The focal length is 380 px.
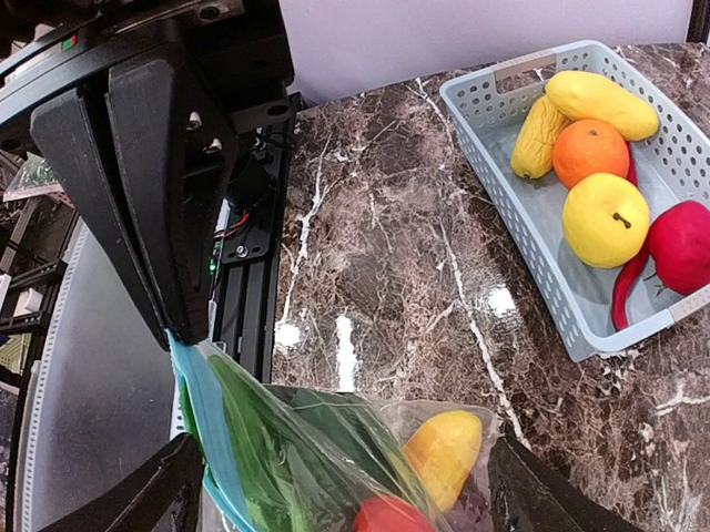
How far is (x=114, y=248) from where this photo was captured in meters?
0.088

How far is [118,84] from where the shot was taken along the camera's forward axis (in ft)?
0.243

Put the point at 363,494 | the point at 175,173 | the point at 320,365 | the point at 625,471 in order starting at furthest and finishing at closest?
the point at 320,365 > the point at 625,471 > the point at 363,494 > the point at 175,173

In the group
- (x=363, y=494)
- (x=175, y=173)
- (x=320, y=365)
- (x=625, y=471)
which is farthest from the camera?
(x=320, y=365)

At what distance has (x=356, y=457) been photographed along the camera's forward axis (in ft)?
0.498

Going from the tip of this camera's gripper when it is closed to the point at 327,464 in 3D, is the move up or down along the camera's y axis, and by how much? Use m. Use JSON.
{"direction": "down", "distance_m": 0.024}

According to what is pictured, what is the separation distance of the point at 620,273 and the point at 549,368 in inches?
4.01

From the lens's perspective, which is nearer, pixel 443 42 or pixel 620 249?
pixel 620 249

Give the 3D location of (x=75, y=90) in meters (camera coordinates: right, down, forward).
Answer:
(-0.069, -0.045, 0.073)

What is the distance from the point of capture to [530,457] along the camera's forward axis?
0.076 m

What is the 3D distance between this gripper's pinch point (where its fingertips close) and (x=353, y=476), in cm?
5.6

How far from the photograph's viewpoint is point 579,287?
28.4 centimetres

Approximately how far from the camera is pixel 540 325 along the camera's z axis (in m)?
0.290

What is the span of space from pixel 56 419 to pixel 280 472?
21.92 inches

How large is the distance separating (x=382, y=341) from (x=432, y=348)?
0.150ft

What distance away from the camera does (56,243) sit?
2.283 meters

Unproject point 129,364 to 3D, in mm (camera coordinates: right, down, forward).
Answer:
(-280, 126, 430)

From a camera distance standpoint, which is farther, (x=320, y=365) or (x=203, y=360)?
(x=320, y=365)

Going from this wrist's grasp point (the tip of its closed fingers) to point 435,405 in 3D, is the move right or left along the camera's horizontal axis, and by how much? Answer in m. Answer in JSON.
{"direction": "right", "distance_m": 0.074}

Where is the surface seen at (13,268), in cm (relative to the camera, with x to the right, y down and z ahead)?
(-255.2, 1.4, 216.2)

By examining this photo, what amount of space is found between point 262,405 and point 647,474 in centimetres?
29.6

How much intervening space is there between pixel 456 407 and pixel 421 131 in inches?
12.63

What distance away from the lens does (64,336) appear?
0.514 meters

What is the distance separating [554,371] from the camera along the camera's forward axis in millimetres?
268

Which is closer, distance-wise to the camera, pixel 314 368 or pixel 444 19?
pixel 314 368

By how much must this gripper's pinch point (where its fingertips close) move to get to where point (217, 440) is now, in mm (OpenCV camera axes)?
(-38, 0, 9)

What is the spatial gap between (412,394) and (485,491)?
0.103 m
